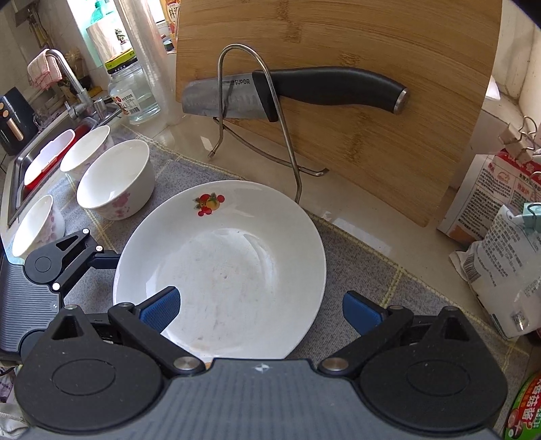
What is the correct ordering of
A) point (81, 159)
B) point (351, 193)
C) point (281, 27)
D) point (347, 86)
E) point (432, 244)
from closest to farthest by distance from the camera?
point (347, 86) < point (281, 27) < point (432, 244) < point (351, 193) < point (81, 159)

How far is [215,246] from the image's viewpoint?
9.10 inches

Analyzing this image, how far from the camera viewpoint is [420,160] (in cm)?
13.7

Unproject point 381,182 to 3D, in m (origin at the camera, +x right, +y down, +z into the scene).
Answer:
(0.087, -0.036, 0.166)

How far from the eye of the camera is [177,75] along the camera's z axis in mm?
292

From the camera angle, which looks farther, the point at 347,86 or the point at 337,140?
the point at 337,140

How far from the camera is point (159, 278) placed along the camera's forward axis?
22.1cm

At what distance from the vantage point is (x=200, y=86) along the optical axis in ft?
0.837

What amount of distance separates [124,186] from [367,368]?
1.144 feet

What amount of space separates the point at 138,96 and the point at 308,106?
14.68 inches

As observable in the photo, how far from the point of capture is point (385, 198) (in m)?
0.169

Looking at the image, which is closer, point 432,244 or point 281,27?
point 281,27

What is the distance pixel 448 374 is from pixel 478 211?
0.186m

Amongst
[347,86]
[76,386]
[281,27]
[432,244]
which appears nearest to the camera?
[76,386]

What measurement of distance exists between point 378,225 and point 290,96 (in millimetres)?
139

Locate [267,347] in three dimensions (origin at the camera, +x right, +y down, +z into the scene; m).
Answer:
(0.004, 0.077, 0.157)

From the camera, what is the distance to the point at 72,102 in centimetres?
82.5

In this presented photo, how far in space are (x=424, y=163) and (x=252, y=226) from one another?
0.154 m

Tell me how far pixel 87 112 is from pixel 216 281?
746mm

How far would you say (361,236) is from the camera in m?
0.216

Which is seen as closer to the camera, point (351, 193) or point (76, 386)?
point (76, 386)

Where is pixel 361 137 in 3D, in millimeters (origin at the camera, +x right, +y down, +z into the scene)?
(72, -68, 161)

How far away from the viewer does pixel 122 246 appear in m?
0.260
